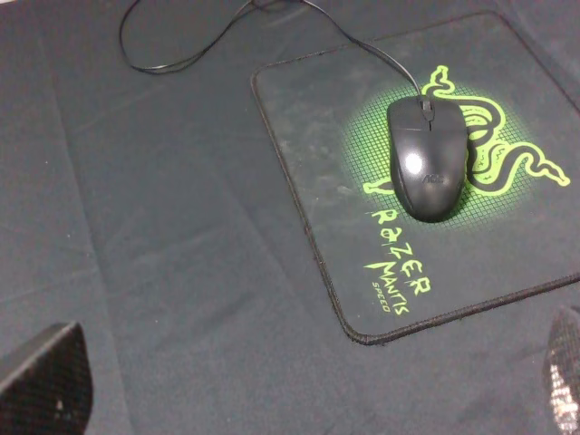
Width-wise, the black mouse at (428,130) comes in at 5.3 centimeters.
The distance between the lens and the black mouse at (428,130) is 40.4 centimeters.
